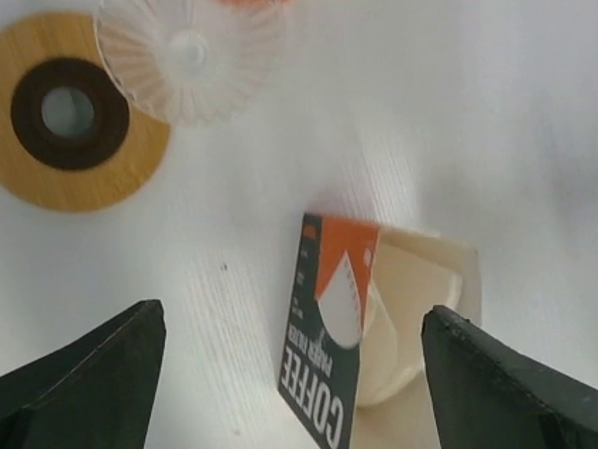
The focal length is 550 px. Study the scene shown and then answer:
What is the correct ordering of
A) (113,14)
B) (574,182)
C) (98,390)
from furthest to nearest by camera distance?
(574,182), (113,14), (98,390)

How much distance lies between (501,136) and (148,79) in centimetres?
25.7

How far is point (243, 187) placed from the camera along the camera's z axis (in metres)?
0.38

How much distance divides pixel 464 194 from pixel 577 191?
0.324 feet

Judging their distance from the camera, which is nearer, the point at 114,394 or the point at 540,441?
the point at 540,441

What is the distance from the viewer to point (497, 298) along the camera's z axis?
431 millimetres

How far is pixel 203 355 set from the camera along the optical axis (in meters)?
0.38

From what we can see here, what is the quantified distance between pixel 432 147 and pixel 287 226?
0.12m

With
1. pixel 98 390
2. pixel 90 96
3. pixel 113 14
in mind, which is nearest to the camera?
pixel 98 390

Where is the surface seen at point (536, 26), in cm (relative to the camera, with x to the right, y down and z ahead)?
(17.5, -14.6, 41.5)

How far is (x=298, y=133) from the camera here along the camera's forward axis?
0.38m

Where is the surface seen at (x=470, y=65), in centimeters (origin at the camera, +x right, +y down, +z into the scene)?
(12.4, -11.4, 40.5)

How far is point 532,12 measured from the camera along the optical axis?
413 mm

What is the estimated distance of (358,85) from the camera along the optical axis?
38.7 cm

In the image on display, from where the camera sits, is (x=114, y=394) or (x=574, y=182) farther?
(x=574, y=182)

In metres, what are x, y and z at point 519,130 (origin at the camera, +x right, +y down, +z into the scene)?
(0.166, -0.070, 0.420)

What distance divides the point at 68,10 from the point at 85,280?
0.551 feet

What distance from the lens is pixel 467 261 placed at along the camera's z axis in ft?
0.92

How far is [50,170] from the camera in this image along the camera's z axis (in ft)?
1.10

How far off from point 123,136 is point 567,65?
0.33m

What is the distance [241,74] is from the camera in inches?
14.44

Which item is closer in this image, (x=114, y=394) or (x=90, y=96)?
(x=114, y=394)

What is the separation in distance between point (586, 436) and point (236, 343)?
332 millimetres
